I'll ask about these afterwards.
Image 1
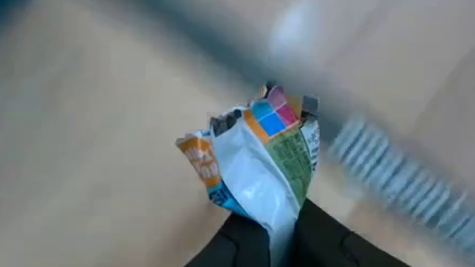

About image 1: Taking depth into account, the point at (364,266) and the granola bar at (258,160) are four centimetres apart.
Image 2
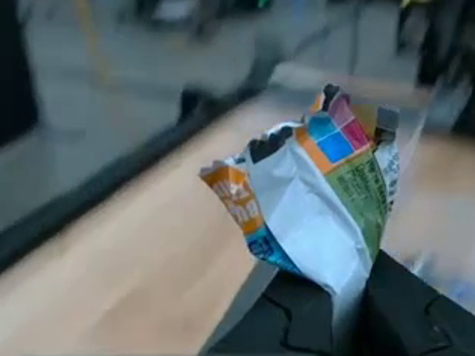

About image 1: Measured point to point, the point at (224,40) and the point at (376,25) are seven centimetres apart.
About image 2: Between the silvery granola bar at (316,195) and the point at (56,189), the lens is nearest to the silvery granola bar at (316,195).
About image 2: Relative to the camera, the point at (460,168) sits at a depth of sixty-two centimetres.
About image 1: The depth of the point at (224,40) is fifteen centimetres.
